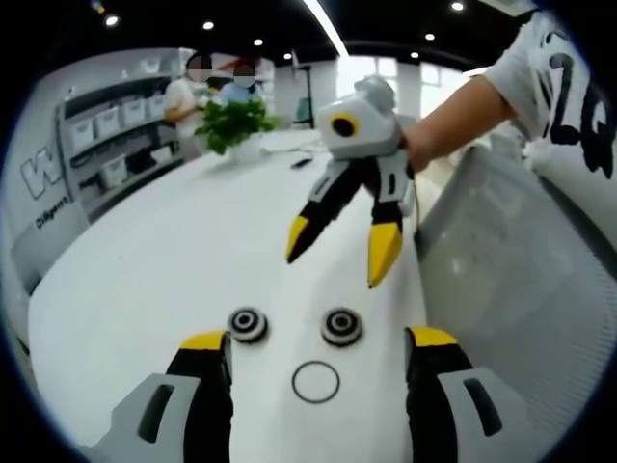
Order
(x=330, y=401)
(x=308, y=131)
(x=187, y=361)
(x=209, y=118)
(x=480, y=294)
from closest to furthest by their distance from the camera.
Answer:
1. (x=187, y=361)
2. (x=330, y=401)
3. (x=480, y=294)
4. (x=209, y=118)
5. (x=308, y=131)

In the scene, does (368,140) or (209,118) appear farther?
(209,118)

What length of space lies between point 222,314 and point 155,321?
10.7 cm

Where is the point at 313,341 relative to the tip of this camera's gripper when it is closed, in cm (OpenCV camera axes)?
(-0.4, 4.9, 7.7)

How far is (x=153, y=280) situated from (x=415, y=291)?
400 millimetres

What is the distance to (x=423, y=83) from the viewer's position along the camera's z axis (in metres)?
3.310

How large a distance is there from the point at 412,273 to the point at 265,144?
1219mm

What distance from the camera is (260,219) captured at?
0.401 m

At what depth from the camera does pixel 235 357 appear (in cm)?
17.5

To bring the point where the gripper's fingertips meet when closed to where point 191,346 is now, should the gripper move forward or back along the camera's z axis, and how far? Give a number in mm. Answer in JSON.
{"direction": "back", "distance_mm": 38}

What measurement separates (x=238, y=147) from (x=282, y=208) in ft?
1.652

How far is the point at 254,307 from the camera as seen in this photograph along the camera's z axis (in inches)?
9.05

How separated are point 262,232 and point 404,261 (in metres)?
0.243

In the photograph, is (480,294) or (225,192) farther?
(225,192)

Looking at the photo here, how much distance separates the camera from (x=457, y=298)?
206mm

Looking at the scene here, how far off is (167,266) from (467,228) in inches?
18.97

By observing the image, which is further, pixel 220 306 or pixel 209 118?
pixel 209 118

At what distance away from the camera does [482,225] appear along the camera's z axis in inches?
7.95

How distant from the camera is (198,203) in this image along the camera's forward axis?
50.6cm

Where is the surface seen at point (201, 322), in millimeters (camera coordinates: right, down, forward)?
(-137, 104, 208)

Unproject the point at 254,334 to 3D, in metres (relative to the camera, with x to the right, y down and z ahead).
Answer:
(-0.060, 0.096, 0.183)

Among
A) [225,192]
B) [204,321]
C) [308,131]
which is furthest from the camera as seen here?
[308,131]

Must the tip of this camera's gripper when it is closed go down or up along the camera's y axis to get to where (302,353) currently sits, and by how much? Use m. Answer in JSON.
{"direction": "down", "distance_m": 0.057}

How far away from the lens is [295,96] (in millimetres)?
4086

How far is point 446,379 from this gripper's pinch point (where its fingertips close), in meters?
0.079

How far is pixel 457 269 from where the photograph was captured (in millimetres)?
229

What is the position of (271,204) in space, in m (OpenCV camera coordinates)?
(-0.098, -0.076, 0.455)
